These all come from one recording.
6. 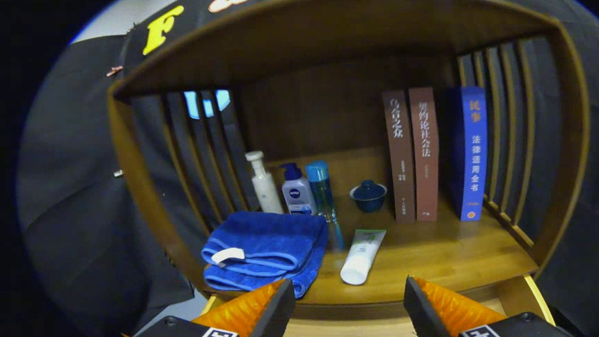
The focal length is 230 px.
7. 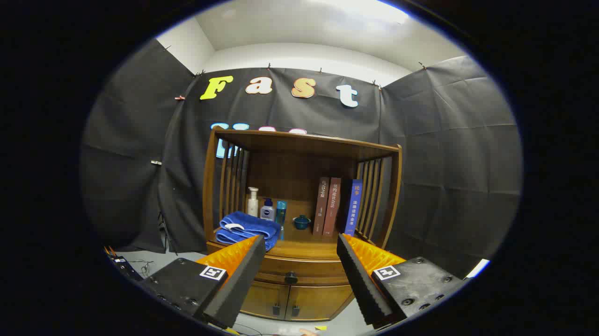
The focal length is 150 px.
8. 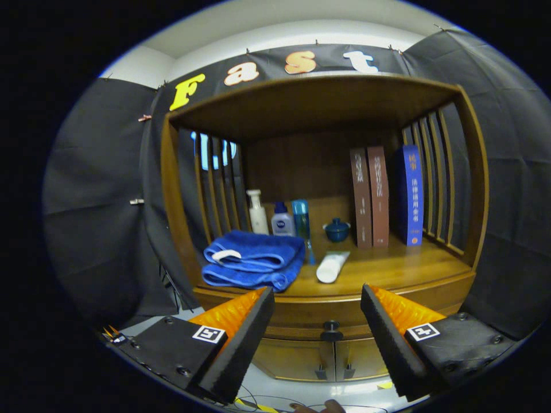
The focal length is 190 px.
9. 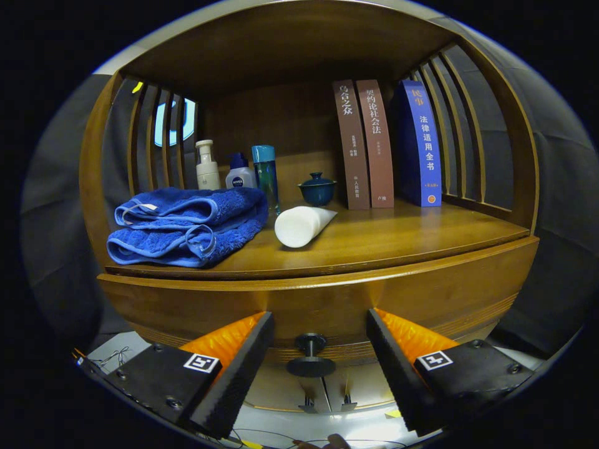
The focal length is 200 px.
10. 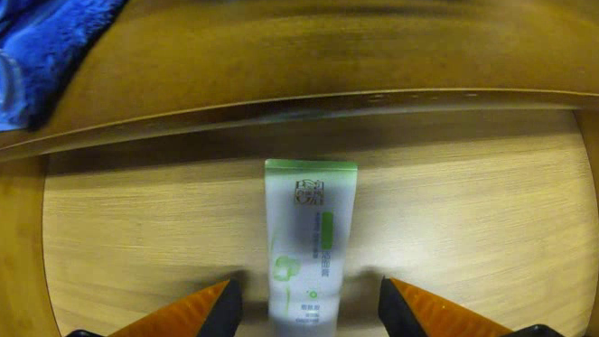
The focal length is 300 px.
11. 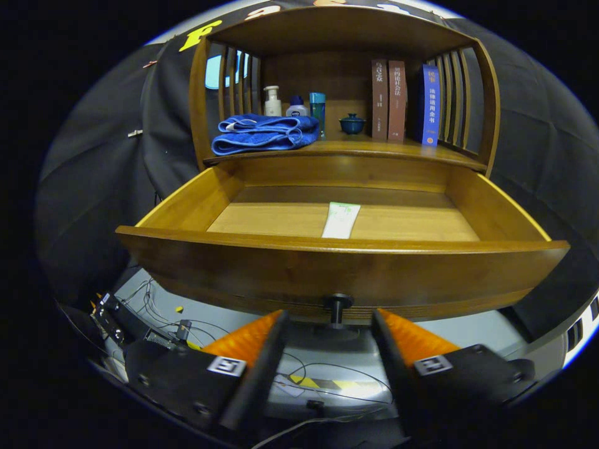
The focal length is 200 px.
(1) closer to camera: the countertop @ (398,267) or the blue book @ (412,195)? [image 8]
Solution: The countertop
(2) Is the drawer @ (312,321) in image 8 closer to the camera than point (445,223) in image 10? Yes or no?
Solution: No
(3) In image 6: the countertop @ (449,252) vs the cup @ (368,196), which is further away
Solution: The cup
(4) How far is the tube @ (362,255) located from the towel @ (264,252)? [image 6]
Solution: 13.7 centimetres
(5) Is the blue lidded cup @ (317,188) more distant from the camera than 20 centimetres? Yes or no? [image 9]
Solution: Yes
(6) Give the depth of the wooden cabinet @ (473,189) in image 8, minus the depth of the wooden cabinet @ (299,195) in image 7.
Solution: -54.3 centimetres
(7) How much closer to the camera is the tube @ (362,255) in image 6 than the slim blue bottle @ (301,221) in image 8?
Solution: 18.3 centimetres
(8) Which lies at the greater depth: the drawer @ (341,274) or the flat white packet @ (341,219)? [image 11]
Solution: The flat white packet
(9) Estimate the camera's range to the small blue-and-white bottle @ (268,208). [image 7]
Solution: 60.5 centimetres
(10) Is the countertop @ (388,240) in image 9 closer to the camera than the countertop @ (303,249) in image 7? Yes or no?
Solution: Yes
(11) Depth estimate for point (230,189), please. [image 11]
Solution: 42.9 centimetres
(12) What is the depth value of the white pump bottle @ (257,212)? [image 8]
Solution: 49.8 centimetres
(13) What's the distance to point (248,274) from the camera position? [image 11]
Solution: 14.3 centimetres
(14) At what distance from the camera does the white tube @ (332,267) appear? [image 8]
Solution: 28.6 centimetres
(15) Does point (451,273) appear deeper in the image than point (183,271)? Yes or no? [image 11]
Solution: No
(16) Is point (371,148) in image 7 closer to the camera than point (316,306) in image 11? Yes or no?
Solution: No
